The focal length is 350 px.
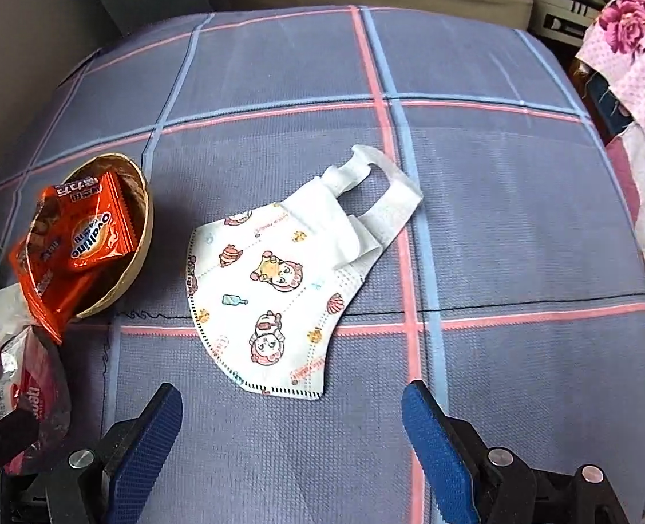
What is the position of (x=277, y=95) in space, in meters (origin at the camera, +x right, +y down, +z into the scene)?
(-0.031, -0.124, 0.240)

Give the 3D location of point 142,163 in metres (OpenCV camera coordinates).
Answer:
(-0.129, -0.075, 0.226)

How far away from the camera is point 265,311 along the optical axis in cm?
17.1

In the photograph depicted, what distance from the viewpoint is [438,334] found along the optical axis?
0.526ft

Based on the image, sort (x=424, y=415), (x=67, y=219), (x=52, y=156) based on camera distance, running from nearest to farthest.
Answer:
1. (x=424, y=415)
2. (x=67, y=219)
3. (x=52, y=156)

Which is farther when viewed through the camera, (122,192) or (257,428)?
(122,192)

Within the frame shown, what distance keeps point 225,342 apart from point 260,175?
102 millimetres

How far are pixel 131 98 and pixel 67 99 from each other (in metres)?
0.133

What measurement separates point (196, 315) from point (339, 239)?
8.4 centimetres

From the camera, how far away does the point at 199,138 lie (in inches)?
9.01

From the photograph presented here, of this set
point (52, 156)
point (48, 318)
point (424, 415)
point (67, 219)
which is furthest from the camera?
point (52, 156)

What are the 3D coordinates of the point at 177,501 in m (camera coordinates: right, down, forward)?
(-0.071, 0.118, 0.135)

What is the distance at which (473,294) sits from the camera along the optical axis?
16.6cm

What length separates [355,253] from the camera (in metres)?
0.177

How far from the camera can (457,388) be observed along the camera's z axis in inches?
5.83

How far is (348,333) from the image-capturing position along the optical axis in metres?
0.165

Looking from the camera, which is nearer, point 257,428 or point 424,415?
point 424,415

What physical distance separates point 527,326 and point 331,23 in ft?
0.995

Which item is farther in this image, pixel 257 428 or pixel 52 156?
pixel 52 156

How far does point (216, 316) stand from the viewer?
17.3cm

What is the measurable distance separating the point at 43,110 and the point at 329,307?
0.436 meters

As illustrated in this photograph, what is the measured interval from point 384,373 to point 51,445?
189mm

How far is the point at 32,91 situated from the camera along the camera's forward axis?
38.6 centimetres
